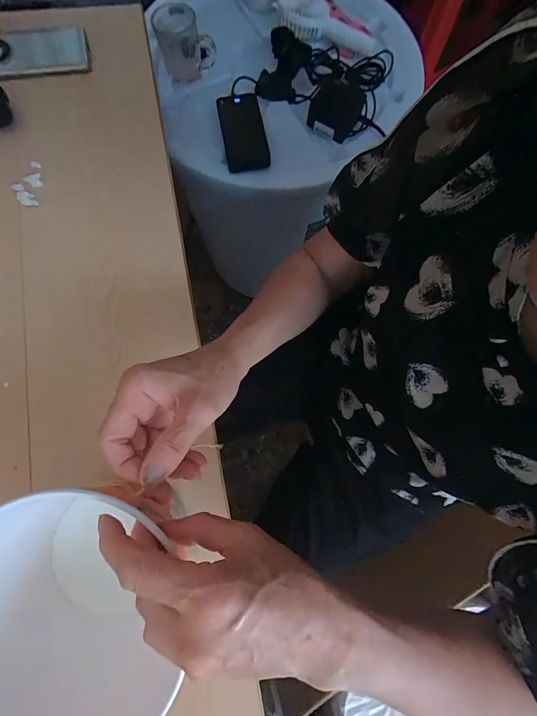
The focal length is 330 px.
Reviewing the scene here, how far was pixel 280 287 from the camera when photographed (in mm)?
373

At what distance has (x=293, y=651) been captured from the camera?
180mm

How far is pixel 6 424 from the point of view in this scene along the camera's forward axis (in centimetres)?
36.6

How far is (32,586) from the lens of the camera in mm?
218

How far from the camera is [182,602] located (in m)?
0.165

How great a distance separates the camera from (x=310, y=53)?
2.114ft

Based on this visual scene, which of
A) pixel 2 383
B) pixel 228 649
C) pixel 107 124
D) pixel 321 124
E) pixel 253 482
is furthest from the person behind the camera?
pixel 253 482

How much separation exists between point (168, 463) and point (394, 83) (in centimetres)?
79.5

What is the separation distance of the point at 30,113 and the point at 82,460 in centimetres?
47.5

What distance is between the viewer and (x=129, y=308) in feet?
1.469

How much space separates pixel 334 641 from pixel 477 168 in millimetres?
311

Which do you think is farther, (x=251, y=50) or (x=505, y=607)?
(x=251, y=50)

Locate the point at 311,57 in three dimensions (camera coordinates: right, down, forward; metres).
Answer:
(0.084, -0.590, 0.642)

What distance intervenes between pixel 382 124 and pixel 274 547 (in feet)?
2.437

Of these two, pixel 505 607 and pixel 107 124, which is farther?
pixel 107 124

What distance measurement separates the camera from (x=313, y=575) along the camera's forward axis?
0.656ft

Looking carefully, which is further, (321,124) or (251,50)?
(251,50)

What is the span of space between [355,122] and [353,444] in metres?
0.593

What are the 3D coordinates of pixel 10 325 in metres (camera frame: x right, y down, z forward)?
(-0.299, -0.038, 0.379)

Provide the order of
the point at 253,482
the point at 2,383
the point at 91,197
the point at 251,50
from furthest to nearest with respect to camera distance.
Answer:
the point at 253,482 > the point at 251,50 > the point at 91,197 > the point at 2,383

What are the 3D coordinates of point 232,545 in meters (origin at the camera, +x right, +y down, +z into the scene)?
(-0.023, 0.119, 0.207)

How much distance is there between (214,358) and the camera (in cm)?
25.9

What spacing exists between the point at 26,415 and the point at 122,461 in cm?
23.3
